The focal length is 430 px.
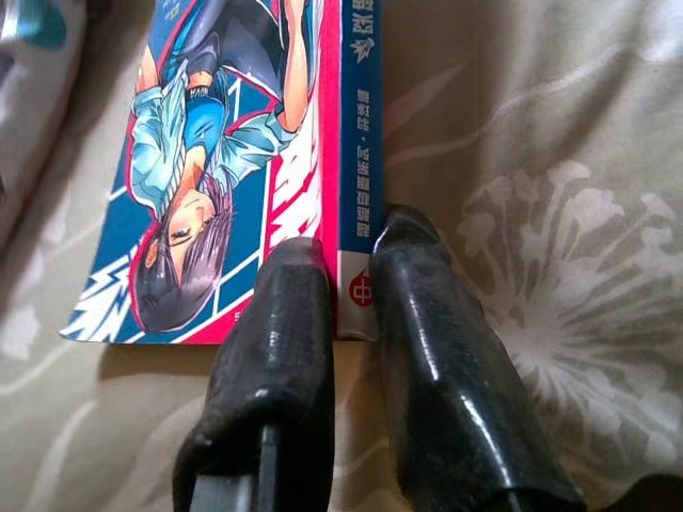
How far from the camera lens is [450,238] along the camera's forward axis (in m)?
0.112

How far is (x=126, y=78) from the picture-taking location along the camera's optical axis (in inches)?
9.24

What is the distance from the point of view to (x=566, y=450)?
9.7 centimetres

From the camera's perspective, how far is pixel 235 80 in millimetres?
173

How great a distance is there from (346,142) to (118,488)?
14.5cm

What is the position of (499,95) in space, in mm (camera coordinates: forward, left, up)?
(118, -45, 44)

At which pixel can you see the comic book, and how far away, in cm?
[244, 140], 16.0 cm

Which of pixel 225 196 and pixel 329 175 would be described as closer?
pixel 329 175

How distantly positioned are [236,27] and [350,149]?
0.122m

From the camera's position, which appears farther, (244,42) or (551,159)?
(244,42)

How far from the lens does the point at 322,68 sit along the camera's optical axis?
10.7 cm

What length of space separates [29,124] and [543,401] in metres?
0.286

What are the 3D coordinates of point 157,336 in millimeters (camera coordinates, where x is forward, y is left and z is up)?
(162, 68, -32)

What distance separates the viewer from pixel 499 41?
124 mm

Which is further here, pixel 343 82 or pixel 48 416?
pixel 48 416

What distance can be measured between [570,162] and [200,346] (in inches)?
5.09

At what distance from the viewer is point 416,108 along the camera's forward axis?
0.124 m

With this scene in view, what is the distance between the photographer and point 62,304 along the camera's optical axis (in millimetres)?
189
